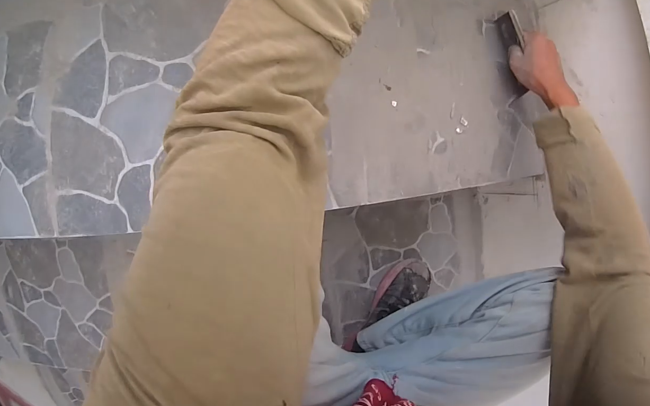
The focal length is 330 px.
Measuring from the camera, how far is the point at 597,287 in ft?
0.816

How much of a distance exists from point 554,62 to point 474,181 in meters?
0.216

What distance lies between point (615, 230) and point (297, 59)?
1.186 feet

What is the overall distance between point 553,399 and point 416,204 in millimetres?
496

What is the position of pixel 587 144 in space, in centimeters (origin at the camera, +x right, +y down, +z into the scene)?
(30.0, -6.0, 28.5)

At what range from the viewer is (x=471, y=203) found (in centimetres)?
71.1

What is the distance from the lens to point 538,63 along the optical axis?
333 mm

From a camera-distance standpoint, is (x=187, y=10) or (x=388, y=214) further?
(x=388, y=214)

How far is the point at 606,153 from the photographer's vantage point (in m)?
0.269

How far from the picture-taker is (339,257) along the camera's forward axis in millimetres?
648

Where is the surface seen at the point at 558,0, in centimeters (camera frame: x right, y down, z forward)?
(38.5, -34.1, 36.9)

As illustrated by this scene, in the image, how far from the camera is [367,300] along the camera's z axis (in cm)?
66.5

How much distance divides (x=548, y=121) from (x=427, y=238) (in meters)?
0.409

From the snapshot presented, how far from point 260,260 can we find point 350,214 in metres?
0.517

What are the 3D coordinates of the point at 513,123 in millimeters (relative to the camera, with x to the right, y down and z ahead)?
(311, -128, 469)

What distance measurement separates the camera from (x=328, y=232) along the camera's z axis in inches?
25.61

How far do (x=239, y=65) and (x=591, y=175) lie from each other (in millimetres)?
373

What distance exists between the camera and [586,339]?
0.228m

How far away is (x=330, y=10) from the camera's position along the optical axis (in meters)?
0.160
